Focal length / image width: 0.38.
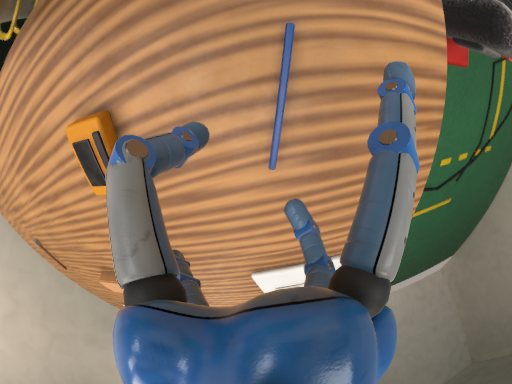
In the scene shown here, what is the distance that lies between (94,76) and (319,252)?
1.408ft

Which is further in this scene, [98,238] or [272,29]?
[98,238]

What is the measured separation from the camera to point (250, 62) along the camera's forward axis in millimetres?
243

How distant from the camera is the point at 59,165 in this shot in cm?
32.4

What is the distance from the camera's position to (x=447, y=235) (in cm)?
232.8

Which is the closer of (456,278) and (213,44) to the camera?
(213,44)

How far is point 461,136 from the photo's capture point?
3.481ft

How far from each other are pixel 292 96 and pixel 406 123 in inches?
10.29

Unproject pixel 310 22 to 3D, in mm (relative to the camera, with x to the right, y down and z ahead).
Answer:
(80, -248, 198)

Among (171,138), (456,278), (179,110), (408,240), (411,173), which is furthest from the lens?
(456,278)

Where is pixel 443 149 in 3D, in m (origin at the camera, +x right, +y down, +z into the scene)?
(1.765, -0.400, 1.175)

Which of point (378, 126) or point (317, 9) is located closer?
point (378, 126)

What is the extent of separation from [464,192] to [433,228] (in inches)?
29.90

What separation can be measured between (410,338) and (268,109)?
646.9cm

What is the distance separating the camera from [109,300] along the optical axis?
1.204 meters

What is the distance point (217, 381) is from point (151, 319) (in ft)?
0.061

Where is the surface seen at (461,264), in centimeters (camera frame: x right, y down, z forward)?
(574.6, 202.7, 289.3)

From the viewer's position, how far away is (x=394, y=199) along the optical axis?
0.145 feet

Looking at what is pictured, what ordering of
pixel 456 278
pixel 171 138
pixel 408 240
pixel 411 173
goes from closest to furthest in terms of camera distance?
pixel 411 173
pixel 171 138
pixel 408 240
pixel 456 278

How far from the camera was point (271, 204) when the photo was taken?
43.5 centimetres

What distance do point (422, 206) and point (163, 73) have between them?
101.38 inches

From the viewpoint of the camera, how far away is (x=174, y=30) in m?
0.197

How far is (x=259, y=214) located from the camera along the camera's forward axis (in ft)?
1.495
